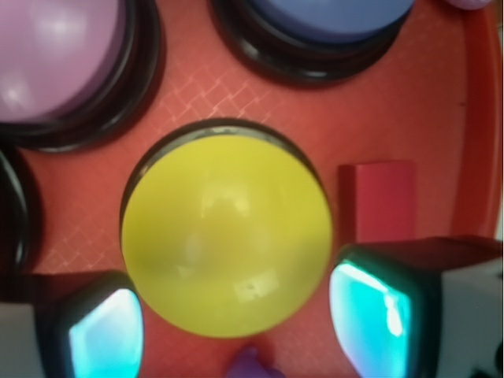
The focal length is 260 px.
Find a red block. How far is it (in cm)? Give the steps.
Location: (383, 201)
Edge pixels: (339, 202), (415, 202)
Apparent size = 415 - 339 = 76 px
Actual size ≈ 3.2 cm
Distance = focal length * actual size / apparent size = 260 * 3.2 / 76 = 10.9 cm
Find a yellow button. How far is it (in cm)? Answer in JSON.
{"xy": [227, 235], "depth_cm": 8.2}
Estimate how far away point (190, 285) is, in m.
0.084
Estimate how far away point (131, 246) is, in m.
0.083
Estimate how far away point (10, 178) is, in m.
0.097
